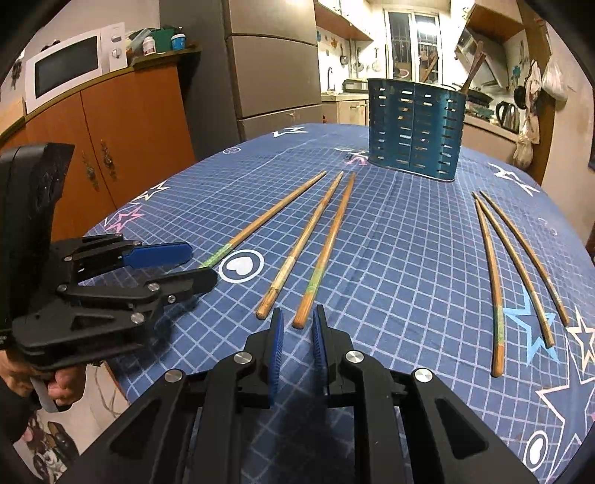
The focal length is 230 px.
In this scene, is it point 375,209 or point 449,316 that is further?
point 375,209

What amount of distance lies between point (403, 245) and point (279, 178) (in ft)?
0.642

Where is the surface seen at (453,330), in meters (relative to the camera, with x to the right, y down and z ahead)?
(0.096, 0.047, 0.111)

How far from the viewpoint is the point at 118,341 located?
8.3 cm

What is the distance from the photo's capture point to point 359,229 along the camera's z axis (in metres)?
0.198

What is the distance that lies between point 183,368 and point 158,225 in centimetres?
19.3

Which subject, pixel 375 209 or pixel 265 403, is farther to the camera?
pixel 375 209

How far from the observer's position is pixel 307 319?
5.22 inches

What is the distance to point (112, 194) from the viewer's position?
60.9cm

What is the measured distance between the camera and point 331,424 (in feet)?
0.275

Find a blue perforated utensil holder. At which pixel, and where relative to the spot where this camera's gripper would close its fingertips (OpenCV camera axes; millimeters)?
(415, 130), offset (165, -208, 127)

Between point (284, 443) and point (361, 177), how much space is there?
0.974 ft

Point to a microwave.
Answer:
(71, 67)

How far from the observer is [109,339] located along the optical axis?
78mm

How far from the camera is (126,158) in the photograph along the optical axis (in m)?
0.608

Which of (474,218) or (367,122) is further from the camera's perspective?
(367,122)

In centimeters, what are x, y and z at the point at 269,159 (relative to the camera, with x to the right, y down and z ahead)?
(-4.8, -16.4, 37.6)

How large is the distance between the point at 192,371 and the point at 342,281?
11.2cm

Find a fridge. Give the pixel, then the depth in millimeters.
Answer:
(275, 63), 691 millimeters

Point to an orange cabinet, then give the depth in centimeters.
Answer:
(123,142), 56.8 centimeters

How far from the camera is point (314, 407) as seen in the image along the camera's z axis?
92mm
